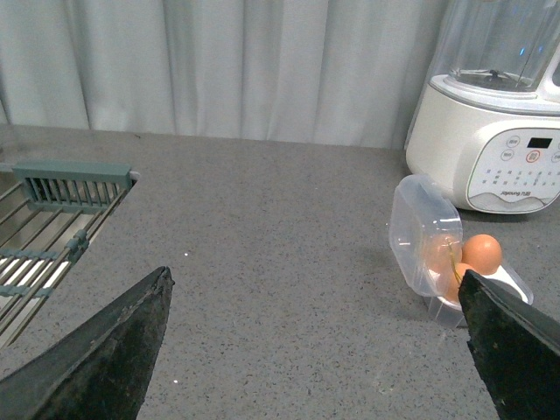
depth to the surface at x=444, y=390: 11.7 inches
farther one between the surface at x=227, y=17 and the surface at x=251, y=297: the surface at x=227, y=17
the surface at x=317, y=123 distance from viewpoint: 28.7 inches
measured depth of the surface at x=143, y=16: 24.8 inches
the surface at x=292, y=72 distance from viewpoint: 26.3 inches
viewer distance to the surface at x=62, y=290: 14.6 inches
